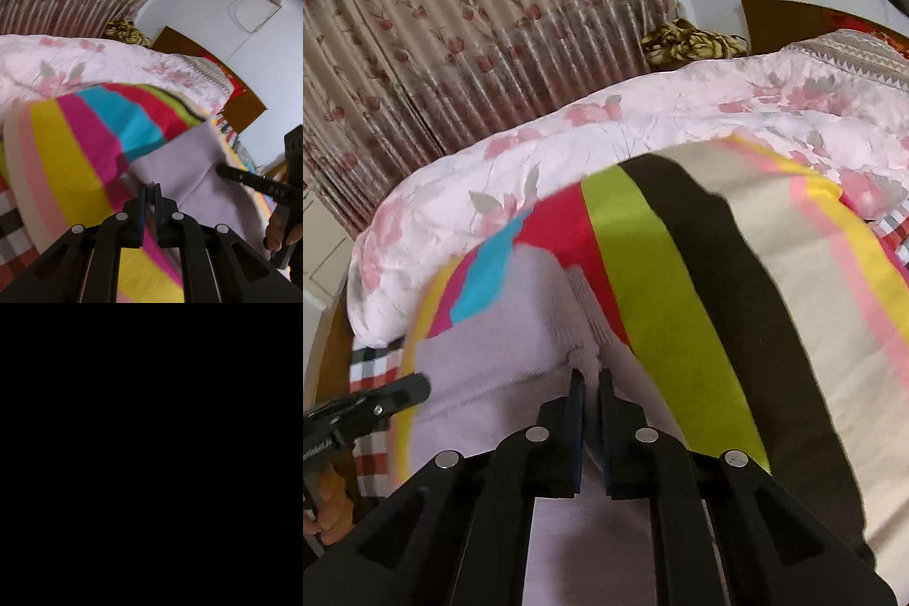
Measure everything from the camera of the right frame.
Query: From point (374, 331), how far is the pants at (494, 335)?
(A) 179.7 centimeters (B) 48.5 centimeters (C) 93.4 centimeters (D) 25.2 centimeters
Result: B
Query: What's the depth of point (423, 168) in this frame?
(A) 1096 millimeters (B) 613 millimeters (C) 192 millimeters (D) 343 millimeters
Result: B
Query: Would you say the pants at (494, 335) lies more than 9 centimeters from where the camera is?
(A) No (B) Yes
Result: B
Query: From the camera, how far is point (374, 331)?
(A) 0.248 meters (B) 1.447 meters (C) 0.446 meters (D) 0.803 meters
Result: C
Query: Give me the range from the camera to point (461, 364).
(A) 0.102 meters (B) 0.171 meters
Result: B
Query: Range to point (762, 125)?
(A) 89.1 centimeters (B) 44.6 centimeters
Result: B
